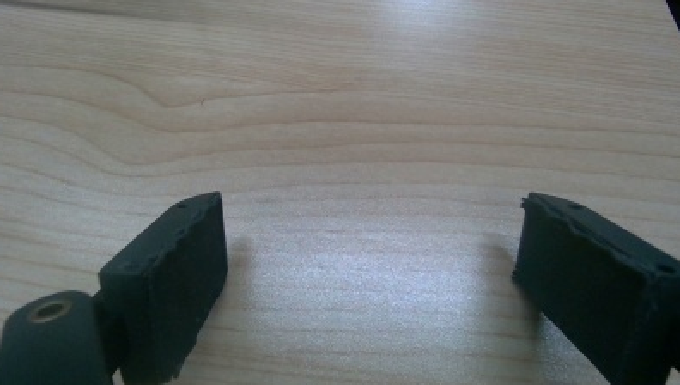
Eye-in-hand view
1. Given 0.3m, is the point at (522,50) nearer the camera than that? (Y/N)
Y.
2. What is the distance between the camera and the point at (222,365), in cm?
9.2cm.
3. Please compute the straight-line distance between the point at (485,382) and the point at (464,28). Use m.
0.130m.
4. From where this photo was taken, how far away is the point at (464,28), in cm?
15.2cm.
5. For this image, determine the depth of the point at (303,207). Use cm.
11.3cm.
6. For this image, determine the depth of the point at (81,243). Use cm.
10.7cm.
